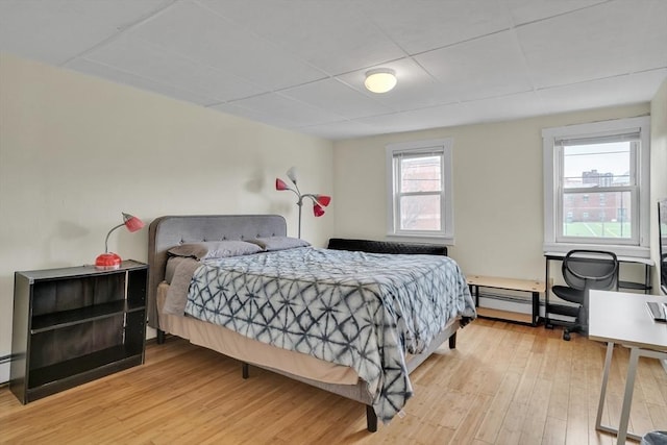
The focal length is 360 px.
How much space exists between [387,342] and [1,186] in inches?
110

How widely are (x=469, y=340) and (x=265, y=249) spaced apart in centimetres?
224

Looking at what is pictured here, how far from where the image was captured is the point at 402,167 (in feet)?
17.1

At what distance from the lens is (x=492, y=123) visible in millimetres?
4438

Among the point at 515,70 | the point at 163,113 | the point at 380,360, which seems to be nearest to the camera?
the point at 380,360

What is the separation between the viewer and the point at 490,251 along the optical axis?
450 centimetres

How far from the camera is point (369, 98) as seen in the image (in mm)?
3514

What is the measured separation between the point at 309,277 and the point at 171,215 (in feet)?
6.18

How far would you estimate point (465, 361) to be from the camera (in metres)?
3.01

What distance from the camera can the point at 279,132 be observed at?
4.77 meters

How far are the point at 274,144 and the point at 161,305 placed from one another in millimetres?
2432

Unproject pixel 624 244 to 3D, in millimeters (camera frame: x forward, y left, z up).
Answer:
(3756, -3056, -230)

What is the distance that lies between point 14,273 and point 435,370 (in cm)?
320

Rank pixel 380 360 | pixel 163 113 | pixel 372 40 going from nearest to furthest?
1. pixel 380 360
2. pixel 372 40
3. pixel 163 113

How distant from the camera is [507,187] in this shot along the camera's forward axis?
4371mm

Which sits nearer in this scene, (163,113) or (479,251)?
(163,113)

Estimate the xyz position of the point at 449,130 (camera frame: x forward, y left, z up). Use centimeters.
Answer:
(473, -154, 121)

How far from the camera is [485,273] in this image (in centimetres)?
454

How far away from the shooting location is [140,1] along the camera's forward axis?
1.86 m

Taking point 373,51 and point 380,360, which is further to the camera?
point 373,51

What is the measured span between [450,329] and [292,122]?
9.78ft

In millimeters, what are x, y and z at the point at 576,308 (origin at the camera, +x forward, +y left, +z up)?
(3832, -2605, -926)

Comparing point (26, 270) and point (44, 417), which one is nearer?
point (44, 417)
